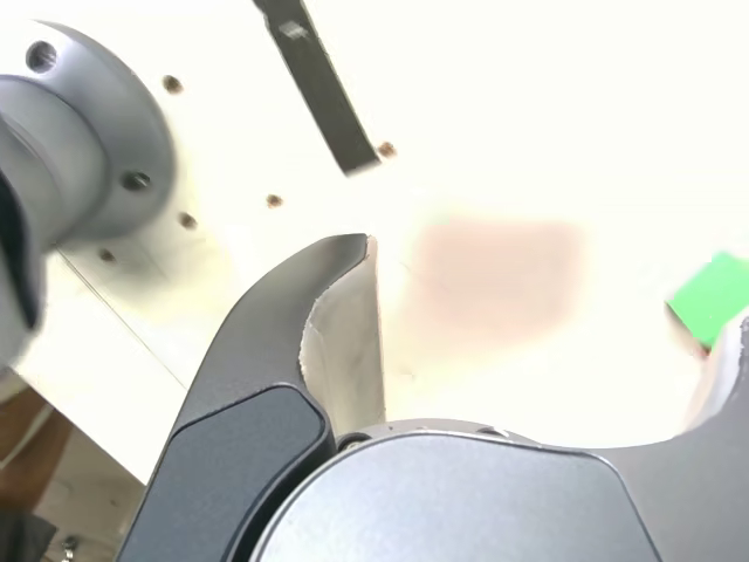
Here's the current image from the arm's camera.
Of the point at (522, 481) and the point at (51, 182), the point at (522, 481) is higher.
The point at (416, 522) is nineteen centimetres above the tabletop.
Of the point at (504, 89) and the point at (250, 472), the point at (504, 89) is lower.
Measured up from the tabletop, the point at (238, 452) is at eighteen centimetres.
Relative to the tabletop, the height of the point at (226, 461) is eighteen centimetres.
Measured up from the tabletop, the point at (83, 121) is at two centimetres.
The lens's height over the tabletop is twenty-two centimetres.
